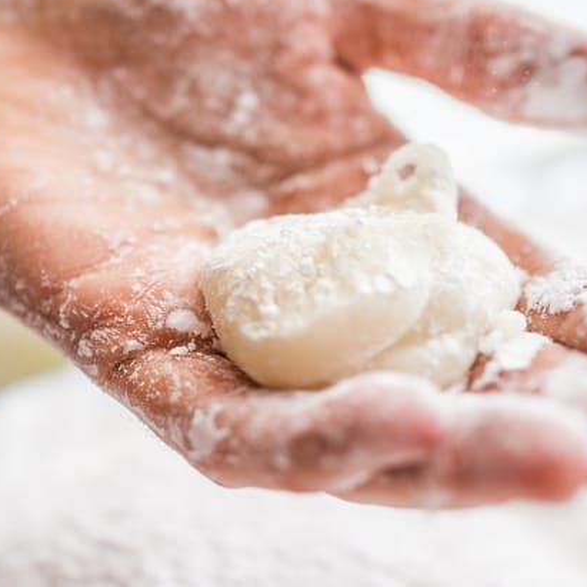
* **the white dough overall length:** 5.5 cm.
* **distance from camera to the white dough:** 32.6 cm.
